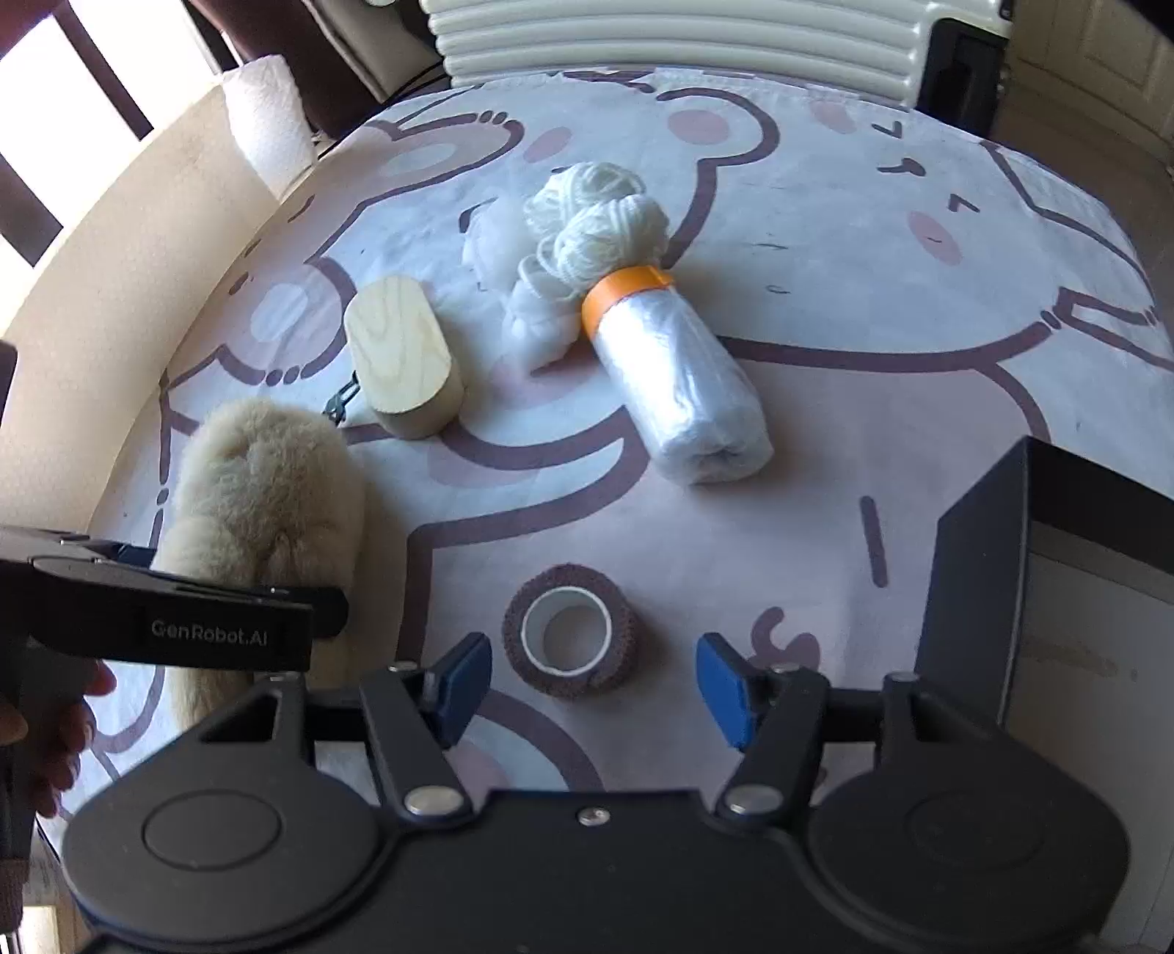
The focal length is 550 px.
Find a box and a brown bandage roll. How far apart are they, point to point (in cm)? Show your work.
Box: pixel (1049, 610), depth ≈ 16.2 cm
Brown bandage roll: pixel (569, 584), depth ≈ 17.7 cm
Gap across the image ≈ 19.3 cm
Depth gap = 17.7 − 16.2 = 1.5 cm
Straight-line distance = √(gap across the image² + depth gap²) = √(19.3² + 1.5²) = 19.4 cm
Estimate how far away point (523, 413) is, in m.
0.234
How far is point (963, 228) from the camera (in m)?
0.243
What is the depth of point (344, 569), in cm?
20.0
